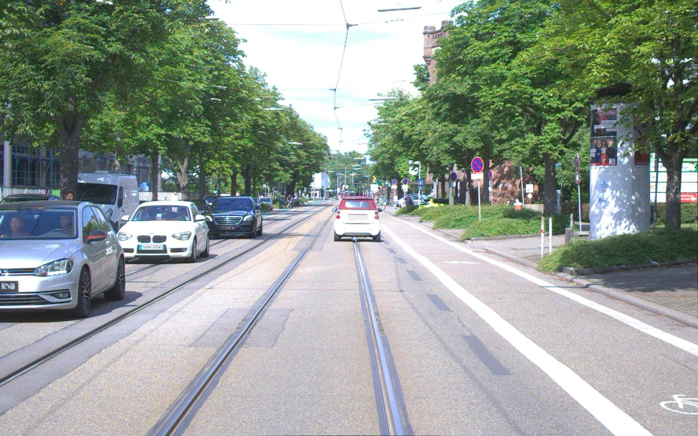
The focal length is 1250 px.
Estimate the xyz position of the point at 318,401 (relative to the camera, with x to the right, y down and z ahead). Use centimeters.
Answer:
(-21, 137, 912)

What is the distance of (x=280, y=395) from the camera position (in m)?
9.35

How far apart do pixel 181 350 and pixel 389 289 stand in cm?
838

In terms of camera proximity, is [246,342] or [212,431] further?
[246,342]

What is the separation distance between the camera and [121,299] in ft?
58.3

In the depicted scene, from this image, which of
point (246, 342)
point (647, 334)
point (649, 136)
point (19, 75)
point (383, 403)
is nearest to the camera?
point (383, 403)

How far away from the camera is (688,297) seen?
1943cm

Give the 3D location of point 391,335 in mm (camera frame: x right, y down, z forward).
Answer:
(482, 1311, 13445)

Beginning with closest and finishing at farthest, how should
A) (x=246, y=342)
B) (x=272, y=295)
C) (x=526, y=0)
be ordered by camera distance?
(x=246, y=342)
(x=272, y=295)
(x=526, y=0)

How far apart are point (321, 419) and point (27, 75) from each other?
2891cm

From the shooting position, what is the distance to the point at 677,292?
20147 mm

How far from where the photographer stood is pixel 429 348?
12366mm

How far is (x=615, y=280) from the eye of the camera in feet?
76.1

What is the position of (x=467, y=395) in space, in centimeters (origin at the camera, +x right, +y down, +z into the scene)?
(92, 139, 953)

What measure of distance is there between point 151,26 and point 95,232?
23.2 metres

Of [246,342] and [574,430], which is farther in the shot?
[246,342]

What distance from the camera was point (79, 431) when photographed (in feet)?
26.2

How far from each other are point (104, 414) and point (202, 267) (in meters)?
17.2

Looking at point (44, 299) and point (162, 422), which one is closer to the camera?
point (162, 422)

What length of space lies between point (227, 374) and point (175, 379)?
621 millimetres

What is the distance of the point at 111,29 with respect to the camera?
124 feet

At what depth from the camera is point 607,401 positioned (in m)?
9.34

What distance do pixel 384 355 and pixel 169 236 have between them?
16.6 metres
